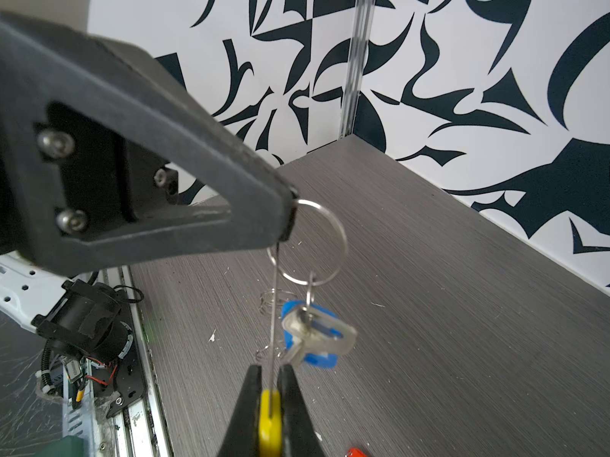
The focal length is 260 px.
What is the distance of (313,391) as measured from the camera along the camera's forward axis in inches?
14.97

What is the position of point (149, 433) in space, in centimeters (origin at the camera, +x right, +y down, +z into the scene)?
(-21.7, 26.9, 32.8)

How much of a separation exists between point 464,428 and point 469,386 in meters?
0.054

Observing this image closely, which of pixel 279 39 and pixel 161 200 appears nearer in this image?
pixel 161 200

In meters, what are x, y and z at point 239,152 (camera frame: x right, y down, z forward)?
(-0.017, -0.018, 0.065)

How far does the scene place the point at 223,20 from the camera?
1.637 ft

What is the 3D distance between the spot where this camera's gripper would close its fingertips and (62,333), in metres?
0.348

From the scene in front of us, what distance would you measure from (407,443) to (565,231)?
475 mm

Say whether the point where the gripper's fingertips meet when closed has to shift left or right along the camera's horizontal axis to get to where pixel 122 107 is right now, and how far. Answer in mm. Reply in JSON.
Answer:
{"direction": "left", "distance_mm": 29}

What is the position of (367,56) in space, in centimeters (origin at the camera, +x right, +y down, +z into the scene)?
(16.3, -44.0, 73.5)

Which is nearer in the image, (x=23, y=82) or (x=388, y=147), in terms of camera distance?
(x=23, y=82)

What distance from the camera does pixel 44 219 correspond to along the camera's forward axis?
0.216 ft

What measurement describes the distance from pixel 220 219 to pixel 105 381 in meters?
0.451

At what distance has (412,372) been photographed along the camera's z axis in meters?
0.408

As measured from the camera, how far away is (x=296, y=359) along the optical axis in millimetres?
104

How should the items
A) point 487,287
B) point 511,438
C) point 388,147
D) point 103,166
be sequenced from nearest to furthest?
point 103,166 → point 511,438 → point 487,287 → point 388,147

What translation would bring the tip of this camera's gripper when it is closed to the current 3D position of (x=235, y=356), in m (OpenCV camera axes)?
(-0.100, 0.143, 0.309)

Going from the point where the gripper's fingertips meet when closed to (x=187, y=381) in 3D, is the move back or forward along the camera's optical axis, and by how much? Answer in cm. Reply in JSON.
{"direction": "forward", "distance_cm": 28.0}

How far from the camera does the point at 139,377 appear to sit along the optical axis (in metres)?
0.363

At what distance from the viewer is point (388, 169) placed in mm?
727

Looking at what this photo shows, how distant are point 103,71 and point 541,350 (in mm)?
599

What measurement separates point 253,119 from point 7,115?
66.4cm

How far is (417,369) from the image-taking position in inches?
16.17

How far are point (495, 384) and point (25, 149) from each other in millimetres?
539

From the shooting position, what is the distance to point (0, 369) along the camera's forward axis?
35.3 centimetres

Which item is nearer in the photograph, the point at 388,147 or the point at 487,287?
the point at 487,287

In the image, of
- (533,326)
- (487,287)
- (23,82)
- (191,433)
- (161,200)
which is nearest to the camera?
(23,82)
